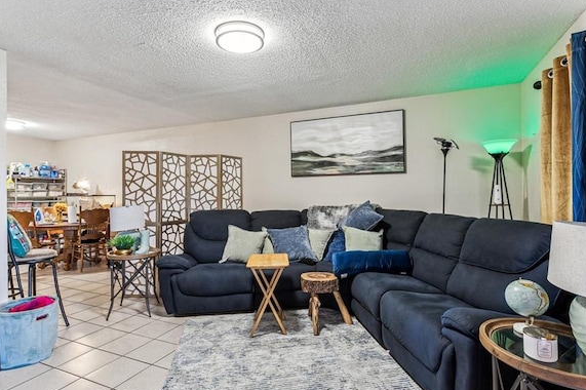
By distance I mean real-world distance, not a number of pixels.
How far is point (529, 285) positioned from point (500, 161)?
2.35 metres

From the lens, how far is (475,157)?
149 inches

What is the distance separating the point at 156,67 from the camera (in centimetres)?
305

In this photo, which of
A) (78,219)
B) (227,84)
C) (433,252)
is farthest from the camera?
(78,219)

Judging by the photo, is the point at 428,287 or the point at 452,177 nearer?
the point at 428,287

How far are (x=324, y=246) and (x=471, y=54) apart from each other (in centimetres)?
233

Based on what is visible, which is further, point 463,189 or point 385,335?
point 463,189

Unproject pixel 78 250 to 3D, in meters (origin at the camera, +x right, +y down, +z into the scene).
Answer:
(-3.52, 0.91, 5.47)

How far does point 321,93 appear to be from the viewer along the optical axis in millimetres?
3896

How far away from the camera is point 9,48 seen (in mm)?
2648

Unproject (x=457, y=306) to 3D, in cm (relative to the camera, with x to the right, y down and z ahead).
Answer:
(109, 74, 221)

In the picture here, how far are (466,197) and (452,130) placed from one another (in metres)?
0.80

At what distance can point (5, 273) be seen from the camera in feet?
8.63

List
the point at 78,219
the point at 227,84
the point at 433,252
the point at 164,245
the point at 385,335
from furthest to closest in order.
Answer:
1. the point at 78,219
2. the point at 164,245
3. the point at 227,84
4. the point at 433,252
5. the point at 385,335

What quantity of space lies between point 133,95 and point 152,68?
1.03m

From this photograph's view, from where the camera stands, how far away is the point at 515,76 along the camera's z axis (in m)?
3.37

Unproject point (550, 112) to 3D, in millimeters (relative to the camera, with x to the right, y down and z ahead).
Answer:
(1940, -624, 2471)

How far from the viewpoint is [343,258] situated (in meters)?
3.15

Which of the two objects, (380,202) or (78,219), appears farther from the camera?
(78,219)

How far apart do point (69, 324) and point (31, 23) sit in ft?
8.25

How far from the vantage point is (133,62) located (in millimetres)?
2930

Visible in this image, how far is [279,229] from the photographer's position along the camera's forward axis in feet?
12.8

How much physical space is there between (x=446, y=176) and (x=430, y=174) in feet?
0.60
